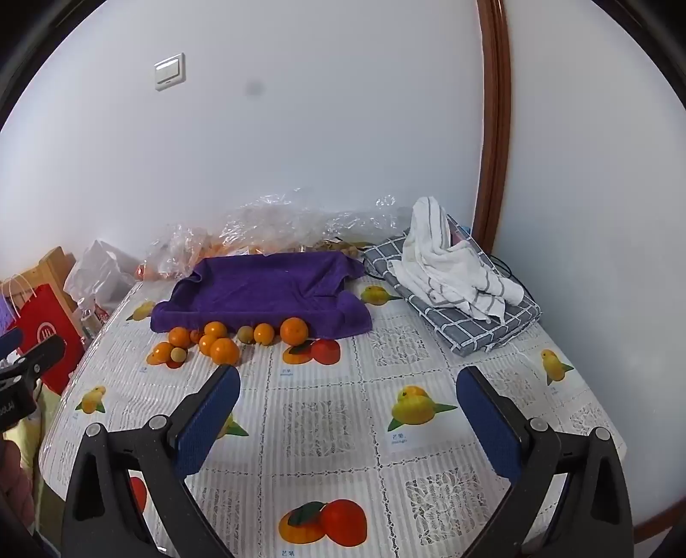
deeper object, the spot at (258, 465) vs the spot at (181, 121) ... the spot at (181, 121)
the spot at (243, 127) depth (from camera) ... 52 cm
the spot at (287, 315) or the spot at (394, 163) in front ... the spot at (287, 315)
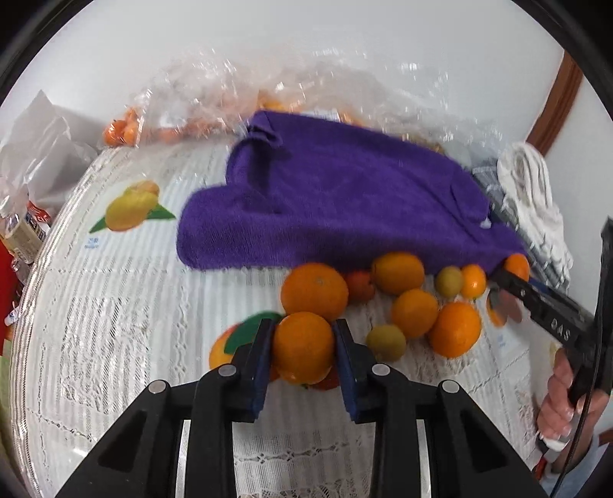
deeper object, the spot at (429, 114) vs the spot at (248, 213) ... the spot at (429, 114)
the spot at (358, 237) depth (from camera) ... 15 cm
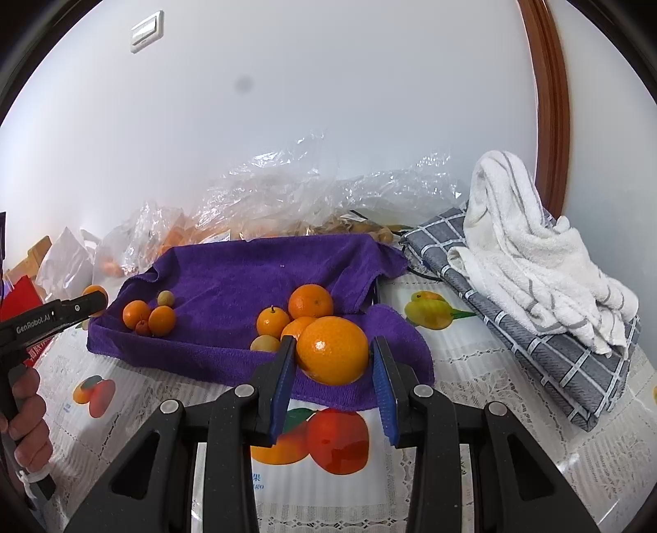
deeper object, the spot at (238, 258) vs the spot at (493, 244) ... the spot at (238, 258)
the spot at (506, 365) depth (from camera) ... 17 cm
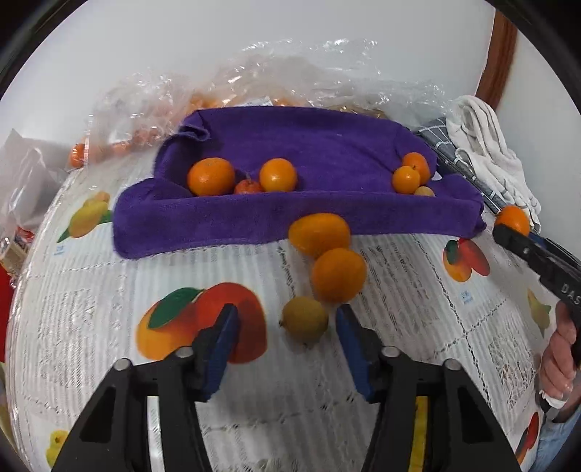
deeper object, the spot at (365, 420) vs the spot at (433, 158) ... the spot at (433, 158)
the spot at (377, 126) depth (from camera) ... 29 cm
